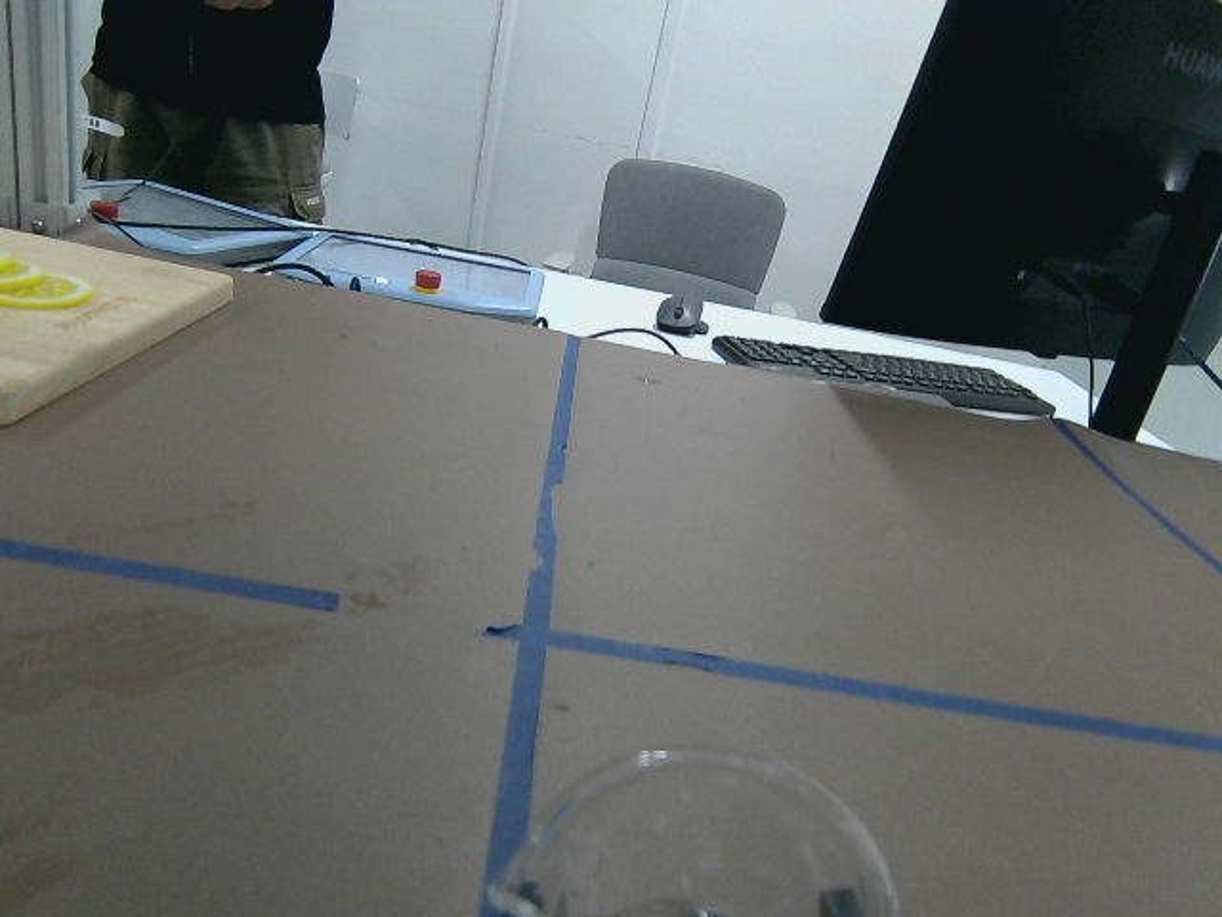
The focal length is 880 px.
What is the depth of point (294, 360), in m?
0.52
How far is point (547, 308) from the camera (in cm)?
113.8
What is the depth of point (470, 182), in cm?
248.4
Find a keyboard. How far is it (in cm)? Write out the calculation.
Location: (879, 375)
Edge pixels: (717, 352), (1038, 397)
Size in the image = sqrt((1038 - 717)^2 + (397 - 352)^2) = 324 px
Physical size: about 43.6 cm
Distance from the camera = focal length * physical size / size in the image = 880 * 43.6 / 324 = 118.4 cm
